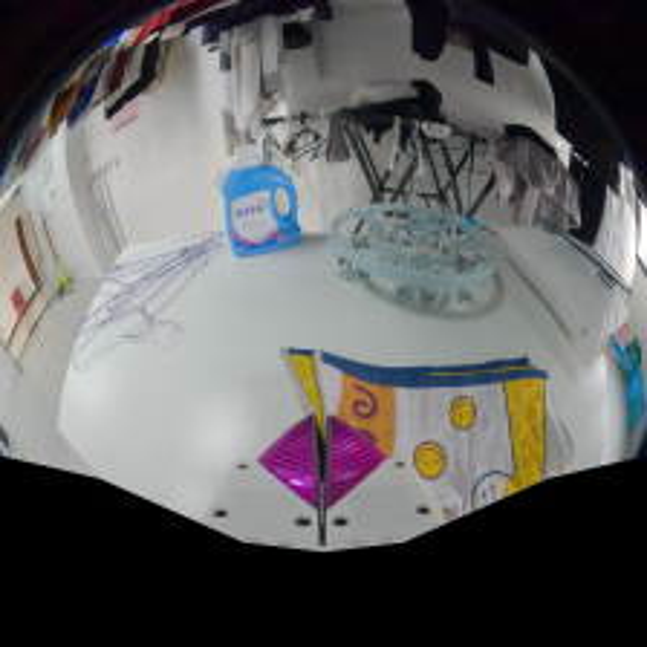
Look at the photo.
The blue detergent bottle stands 20.9 centimeters high.
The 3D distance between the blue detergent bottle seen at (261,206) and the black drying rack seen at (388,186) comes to 112.6 centimeters.
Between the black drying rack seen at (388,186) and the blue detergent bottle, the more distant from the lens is the black drying rack.
